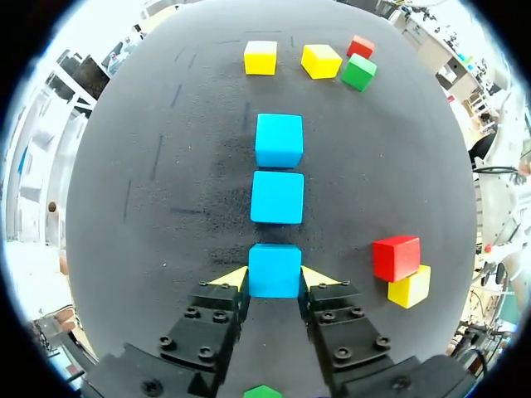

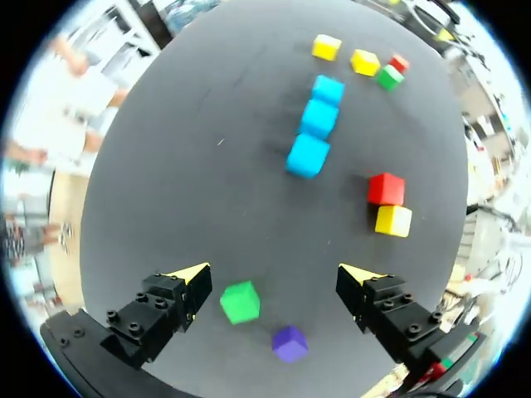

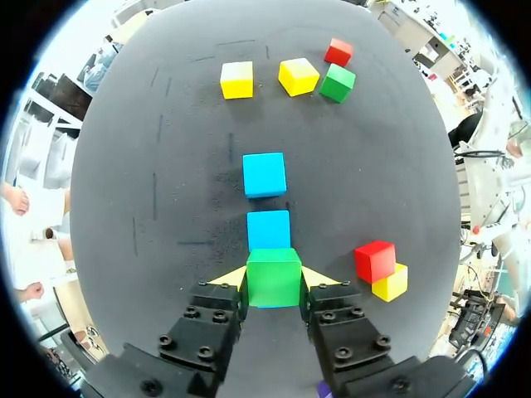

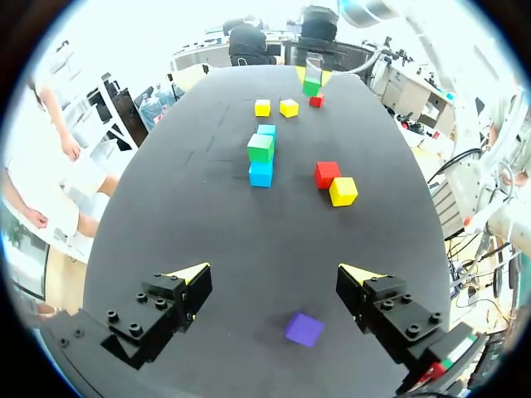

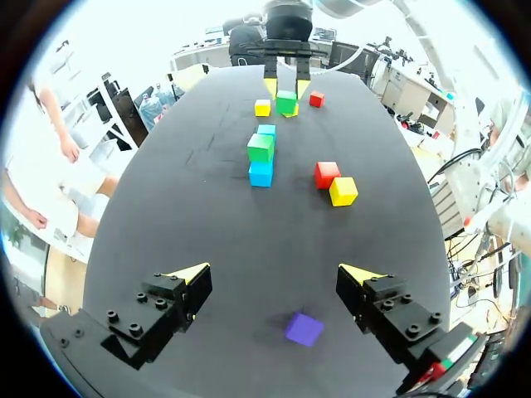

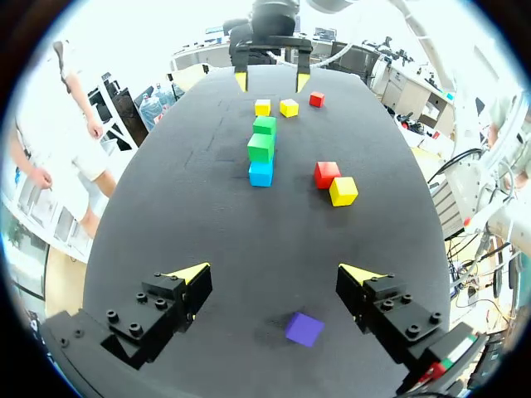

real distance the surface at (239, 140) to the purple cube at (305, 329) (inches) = 12.7
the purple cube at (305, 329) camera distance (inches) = 5.5
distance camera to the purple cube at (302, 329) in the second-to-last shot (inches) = 5.5
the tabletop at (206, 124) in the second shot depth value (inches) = 7.2
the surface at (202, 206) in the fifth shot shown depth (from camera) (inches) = 9.7
